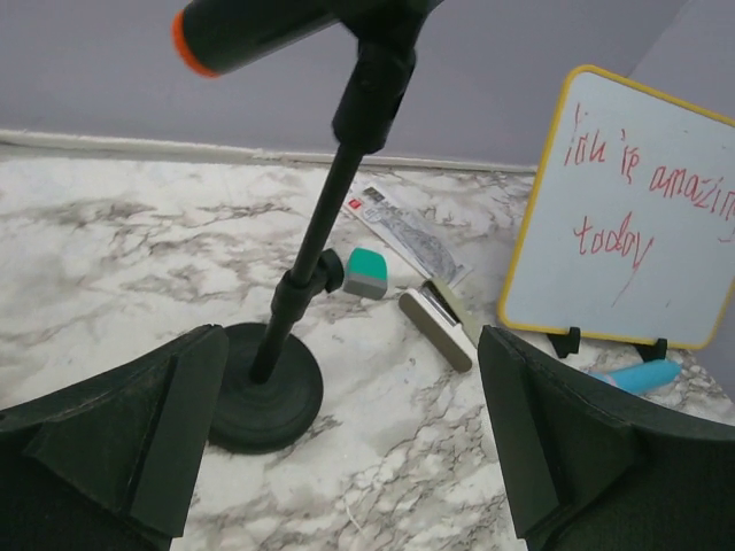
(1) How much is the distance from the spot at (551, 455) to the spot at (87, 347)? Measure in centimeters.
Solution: My estimate is 36 cm.
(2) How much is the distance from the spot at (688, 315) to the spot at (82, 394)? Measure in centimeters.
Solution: My estimate is 68 cm.
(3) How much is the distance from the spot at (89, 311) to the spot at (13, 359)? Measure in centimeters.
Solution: My estimate is 6 cm.
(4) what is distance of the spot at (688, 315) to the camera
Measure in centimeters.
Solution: Estimated at 58 cm.
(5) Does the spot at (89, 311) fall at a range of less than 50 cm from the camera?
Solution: yes
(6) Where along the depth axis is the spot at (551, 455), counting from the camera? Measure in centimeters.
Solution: Maybe 9 cm.
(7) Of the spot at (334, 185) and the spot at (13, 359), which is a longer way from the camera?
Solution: Looks like the spot at (13, 359).
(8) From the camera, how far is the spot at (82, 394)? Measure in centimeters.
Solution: About 9 cm from the camera.
